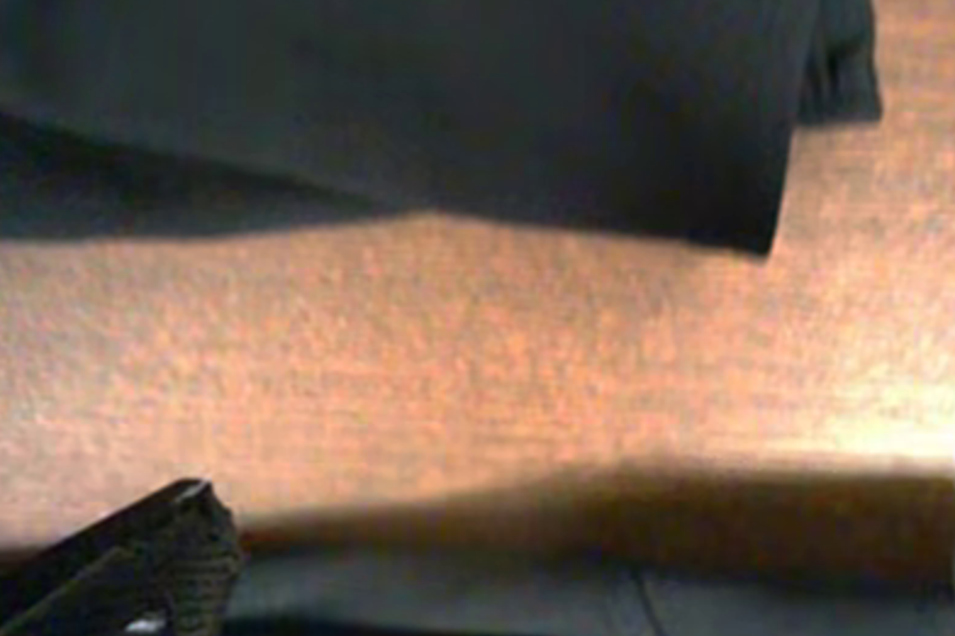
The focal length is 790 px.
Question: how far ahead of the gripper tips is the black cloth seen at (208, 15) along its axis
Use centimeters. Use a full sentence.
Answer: To be level with the black cloth seen at (208, 15), the gripper must still advance 7.9 cm.

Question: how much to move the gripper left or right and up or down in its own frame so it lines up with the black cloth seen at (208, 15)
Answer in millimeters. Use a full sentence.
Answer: The gripper should go 73 mm to the left and 48 mm up.

